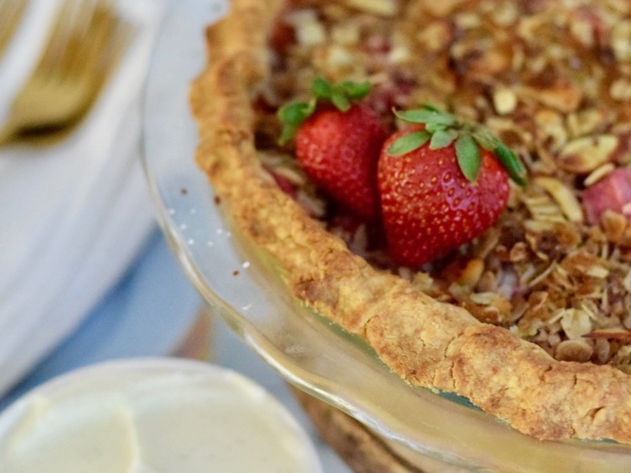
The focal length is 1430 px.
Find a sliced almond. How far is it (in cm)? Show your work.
Position in the image: (587, 153)
Opposite edges: (558, 163), (617, 142)
Apparent size = sqrt((617 - 558)^2 + (163 - 142)^2) = 63 px
True size: about 1.6 cm
Distance = focal length * true size / apparent size = 1430 * 1.6 / 63 = 36.3 cm
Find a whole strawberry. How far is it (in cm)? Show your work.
Position in the image: (441, 185)
Opposite edges: (396, 262), (476, 125)
Apparent size = sqrt((476 - 396)^2 + (262 - 125)^2) = 159 px
True size: about 3.6 cm
Distance = focal length * true size / apparent size = 1430 * 3.6 / 159 = 32.4 cm
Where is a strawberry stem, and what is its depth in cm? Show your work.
Position in the image: (460, 139)
Opposite edges: (394, 112), (525, 169)
Apparent size = sqrt((525 - 394)^2 + (169 - 112)^2) = 143 px
True size: about 3.2 cm
Distance = focal length * true size / apparent size = 1430 * 3.2 / 143 = 32.0 cm
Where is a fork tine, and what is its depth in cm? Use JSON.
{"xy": [58, 31], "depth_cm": 43.6}
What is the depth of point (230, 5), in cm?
38.7
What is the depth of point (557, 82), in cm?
37.1
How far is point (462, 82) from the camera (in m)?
0.374
